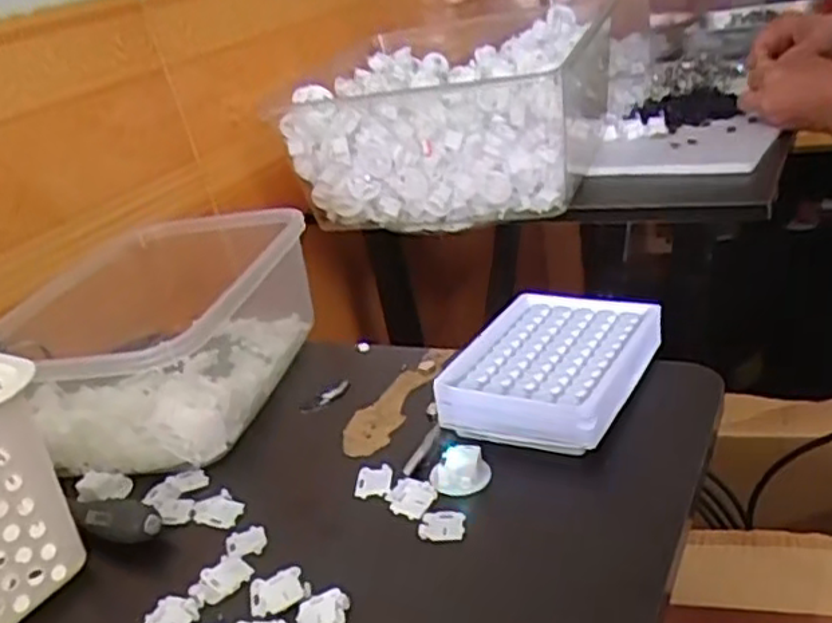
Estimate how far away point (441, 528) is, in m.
0.410
